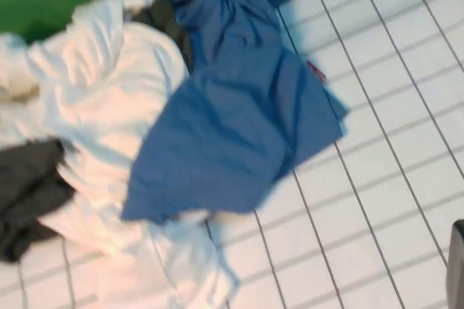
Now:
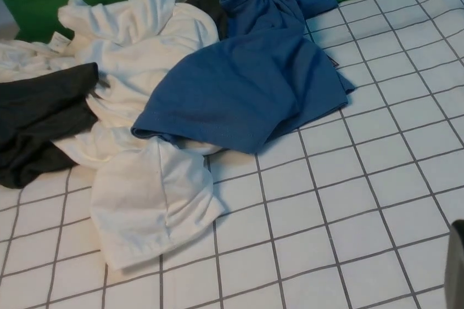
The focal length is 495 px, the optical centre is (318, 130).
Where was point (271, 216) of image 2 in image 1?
[281, 286]
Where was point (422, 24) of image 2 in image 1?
[415, 11]
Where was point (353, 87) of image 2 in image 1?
[346, 110]
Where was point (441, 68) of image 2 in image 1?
[441, 80]
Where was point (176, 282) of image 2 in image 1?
out of view
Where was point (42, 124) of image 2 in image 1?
[19, 208]
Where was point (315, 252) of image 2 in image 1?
out of view
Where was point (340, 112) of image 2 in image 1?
[336, 146]
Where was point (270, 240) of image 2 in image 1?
out of view
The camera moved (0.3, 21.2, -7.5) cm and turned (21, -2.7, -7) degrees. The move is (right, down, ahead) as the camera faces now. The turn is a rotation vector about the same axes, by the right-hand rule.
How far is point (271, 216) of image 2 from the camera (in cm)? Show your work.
Match in image 1: (281, 286)
Lens distortion: small
With the camera's turn undone = (281, 286) rotated by (-21, 2.7, 7) degrees = (264, 516)
Shift in y = 516 - 216 = 300 px
Pixels from centre = 516 - 130 = 386 px
Depth = (focal length * move down - pixels from centre * move ahead) / shift = (495 * 21.2 - 386 * (-7.5)) / 300 = (10494 - (-2895)) / 300 = 13389 / 300 = 44.6 cm
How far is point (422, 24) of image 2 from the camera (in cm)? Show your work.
Match in image 1: (415, 11)
Lens distortion: small
With the camera's turn undone = (415, 11) rotated by (-21, 2.7, 7) degrees = (441, 208)
Shift in y = 208 - 24 = 184 px
Pixels from centre = 208 - 130 = 78 px
Depth = (focal length * move down - pixels from centre * move ahead) / shift = (495 * 21.2 - 78 * (-7.5)) / 184 = (10494 - (-585)) / 184 = 11079 / 184 = 60.2 cm
